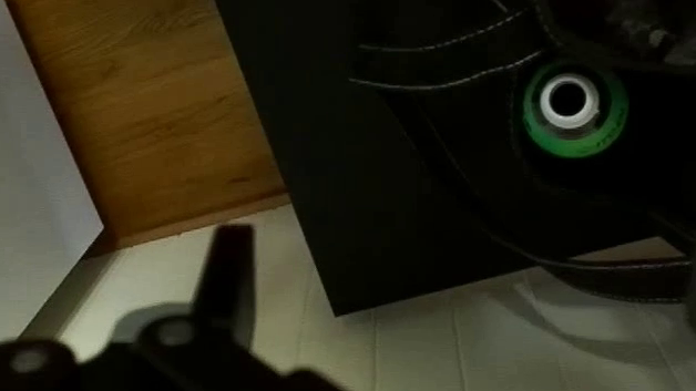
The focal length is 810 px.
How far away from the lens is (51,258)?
3.545 feet

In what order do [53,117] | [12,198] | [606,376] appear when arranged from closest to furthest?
[606,376]
[12,198]
[53,117]

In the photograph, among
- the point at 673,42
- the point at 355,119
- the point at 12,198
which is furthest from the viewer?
the point at 12,198

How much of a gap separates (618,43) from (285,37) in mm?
285

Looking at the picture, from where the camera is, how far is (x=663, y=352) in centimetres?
69.0

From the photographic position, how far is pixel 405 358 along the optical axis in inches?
30.98

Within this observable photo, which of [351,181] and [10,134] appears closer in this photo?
[351,181]

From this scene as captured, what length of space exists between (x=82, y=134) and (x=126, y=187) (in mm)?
109

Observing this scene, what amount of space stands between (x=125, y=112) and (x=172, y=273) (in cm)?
26.9

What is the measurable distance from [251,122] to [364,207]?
0.495 metres

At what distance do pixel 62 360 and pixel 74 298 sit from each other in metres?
1.139

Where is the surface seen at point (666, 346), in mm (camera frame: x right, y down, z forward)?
(265, 126, 695)

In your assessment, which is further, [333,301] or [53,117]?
[53,117]

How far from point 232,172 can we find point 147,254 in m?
0.183

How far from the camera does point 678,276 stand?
503mm

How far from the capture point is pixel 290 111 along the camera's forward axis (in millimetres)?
759

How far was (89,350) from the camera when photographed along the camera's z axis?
3.340 feet

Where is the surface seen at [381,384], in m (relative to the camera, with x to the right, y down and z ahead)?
(0.030, 0.175, 0.757)

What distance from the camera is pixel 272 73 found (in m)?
0.745

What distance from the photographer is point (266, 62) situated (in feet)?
2.434

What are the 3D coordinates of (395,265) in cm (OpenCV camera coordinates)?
(4.7, 7.0, 82.0)

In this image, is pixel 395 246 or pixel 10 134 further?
pixel 10 134

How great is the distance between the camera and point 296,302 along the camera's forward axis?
37.27 inches
